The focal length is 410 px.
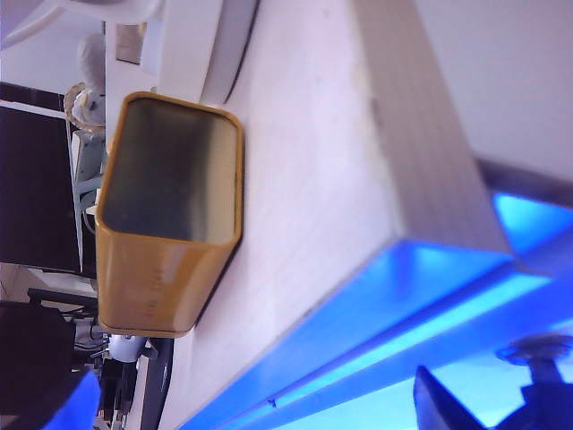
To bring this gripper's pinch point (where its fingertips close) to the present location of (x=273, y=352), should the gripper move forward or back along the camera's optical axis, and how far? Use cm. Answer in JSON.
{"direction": "forward", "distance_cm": 3.0}

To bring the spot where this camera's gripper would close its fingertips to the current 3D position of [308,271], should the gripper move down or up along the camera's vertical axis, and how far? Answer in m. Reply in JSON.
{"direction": "up", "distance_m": 0.022}

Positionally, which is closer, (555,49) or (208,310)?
(555,49)

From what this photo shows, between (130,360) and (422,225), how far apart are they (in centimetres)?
49.7

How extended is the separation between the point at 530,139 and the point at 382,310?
58mm

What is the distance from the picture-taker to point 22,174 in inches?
27.53

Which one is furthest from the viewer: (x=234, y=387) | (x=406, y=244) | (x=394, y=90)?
(x=234, y=387)

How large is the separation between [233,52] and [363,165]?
19.6 cm

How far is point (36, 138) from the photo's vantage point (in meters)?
0.641

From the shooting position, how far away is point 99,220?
0.538 ft

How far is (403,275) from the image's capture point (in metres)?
0.082

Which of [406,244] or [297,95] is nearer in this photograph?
[406,244]

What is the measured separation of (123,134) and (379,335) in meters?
0.146

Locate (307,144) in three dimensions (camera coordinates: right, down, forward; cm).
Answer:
(0.5, -2.1, 12.2)

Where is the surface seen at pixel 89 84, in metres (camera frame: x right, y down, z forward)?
(-0.266, -0.170, 0.541)

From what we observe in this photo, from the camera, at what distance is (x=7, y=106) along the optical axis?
59.1 centimetres

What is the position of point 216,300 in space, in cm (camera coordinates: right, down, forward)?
(-4.1, 4.7, 22.1)

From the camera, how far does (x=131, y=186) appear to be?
0.177 metres

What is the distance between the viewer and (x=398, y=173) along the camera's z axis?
78mm

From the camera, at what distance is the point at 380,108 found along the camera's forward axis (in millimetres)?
87

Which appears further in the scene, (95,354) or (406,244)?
(95,354)

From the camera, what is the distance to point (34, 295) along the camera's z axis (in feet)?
4.325

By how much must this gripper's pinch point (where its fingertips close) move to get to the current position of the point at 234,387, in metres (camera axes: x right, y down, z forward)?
(-0.014, 0.033, 0.070)

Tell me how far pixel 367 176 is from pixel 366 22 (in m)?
0.047

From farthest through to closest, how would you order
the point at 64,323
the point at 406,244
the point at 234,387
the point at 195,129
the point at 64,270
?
the point at 64,323 → the point at 64,270 → the point at 195,129 → the point at 234,387 → the point at 406,244

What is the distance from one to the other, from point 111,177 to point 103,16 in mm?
253

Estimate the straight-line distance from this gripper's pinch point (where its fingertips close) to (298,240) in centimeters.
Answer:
3.8
